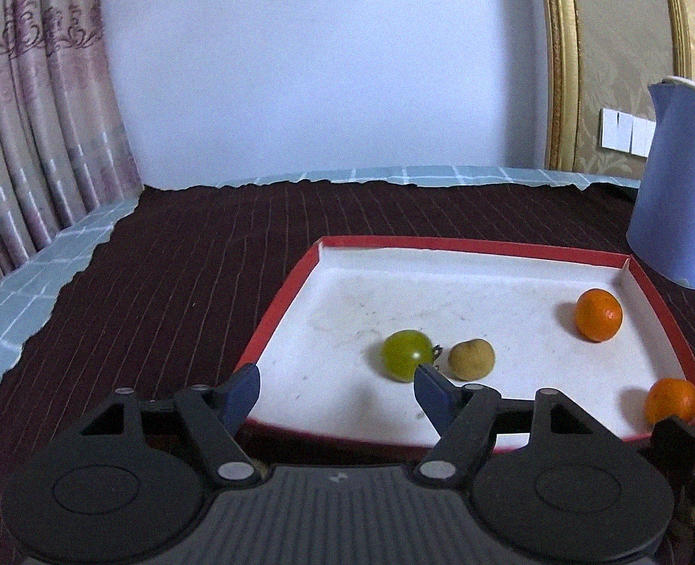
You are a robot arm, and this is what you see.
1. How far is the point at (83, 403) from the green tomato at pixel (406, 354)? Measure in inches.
Somewhere around 10.1 inches.
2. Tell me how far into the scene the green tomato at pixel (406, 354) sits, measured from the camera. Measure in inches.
That's 7.9 inches.
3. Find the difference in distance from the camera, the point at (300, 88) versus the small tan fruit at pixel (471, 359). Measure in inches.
Just about 21.3 inches.
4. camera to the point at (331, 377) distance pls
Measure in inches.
The depth is 8.9 inches.
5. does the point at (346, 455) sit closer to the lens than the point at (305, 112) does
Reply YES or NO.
YES
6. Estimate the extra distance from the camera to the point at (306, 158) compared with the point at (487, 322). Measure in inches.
Roughly 23.8 inches farther from the camera.
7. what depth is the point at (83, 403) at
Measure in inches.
Its depth is about 8.2 inches.
